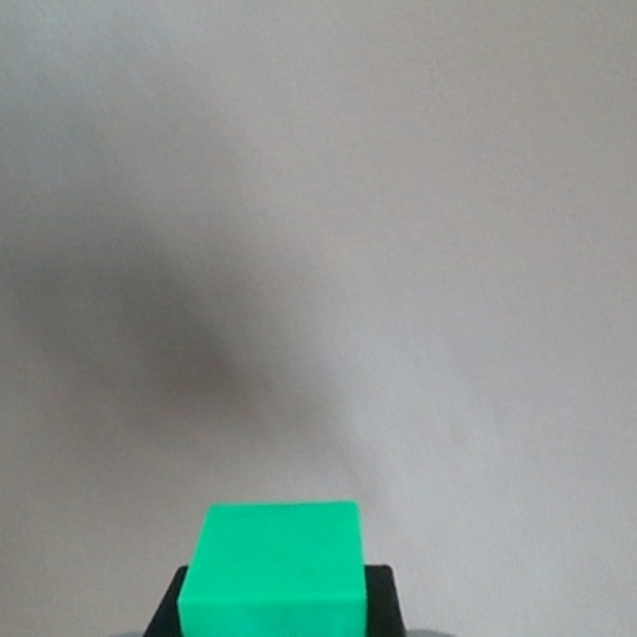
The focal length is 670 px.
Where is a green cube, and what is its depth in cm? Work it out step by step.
Location: (273, 600)
Opposite edges: (182, 623), (365, 619)
Apparent size = √((365 − 182)² + (623 − 619)²) = 183 px
True size ≈ 3.6 cm
Depth = focal length × true size ÷ apparent size = 670 × 3.6 ÷ 183 = 13.2 cm
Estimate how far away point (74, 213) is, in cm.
26.8
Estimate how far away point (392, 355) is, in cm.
27.8
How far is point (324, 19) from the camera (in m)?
0.27
